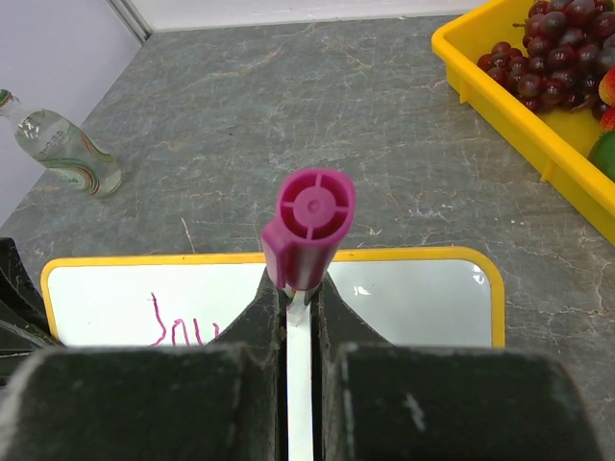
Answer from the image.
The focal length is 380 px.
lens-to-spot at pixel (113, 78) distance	775 mm
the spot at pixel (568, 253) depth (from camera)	301 mm
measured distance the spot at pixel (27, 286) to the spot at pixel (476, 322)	314 mm
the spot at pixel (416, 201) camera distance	370 mm
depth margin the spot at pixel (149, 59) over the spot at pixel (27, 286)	421 mm
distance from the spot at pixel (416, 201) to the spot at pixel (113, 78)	711 mm
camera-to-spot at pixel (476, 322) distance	180 mm
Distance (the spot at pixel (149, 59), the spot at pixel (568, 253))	736 mm
